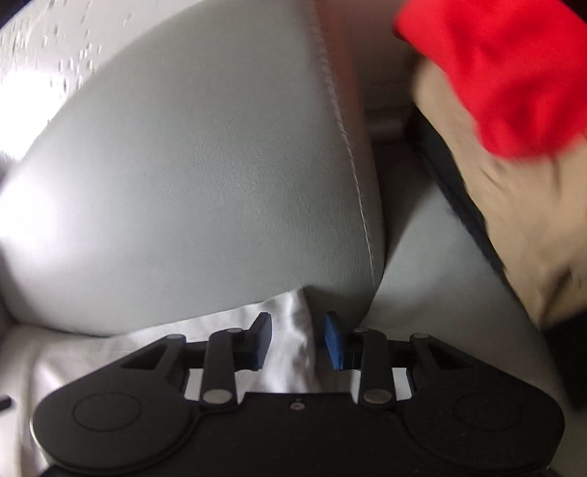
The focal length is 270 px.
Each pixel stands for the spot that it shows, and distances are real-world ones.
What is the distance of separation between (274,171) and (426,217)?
8.5 centimetres

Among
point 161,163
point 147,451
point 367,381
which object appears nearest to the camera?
point 147,451

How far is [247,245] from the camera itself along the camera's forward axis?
0.523 ft

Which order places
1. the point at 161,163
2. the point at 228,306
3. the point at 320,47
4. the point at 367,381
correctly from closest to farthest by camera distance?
the point at 367,381 < the point at 320,47 < the point at 161,163 < the point at 228,306

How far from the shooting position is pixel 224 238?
0.159m

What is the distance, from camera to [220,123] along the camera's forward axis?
0.134m

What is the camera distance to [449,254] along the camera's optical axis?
11.2cm

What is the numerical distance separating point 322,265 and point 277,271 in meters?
0.027

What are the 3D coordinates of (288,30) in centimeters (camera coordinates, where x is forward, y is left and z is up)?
(11.3, 0.5, 12.4)

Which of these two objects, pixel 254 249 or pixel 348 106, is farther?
pixel 254 249

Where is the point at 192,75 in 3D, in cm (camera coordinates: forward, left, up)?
(12.2, 6.0, 10.2)

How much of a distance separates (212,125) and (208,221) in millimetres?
56

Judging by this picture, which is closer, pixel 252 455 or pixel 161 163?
pixel 252 455

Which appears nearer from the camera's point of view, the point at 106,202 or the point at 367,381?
the point at 367,381

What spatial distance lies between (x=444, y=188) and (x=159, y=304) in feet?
0.673

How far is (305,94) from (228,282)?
12.2 centimetres

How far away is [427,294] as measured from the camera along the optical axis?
11.5 centimetres

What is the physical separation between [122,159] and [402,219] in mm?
176

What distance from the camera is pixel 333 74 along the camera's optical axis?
0.122 m

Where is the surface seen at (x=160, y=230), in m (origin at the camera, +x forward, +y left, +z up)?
(0.159, 0.088, 0.016)

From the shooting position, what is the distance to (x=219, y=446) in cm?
4.2

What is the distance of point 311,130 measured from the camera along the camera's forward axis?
134 mm

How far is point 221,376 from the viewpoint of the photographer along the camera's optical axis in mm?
65
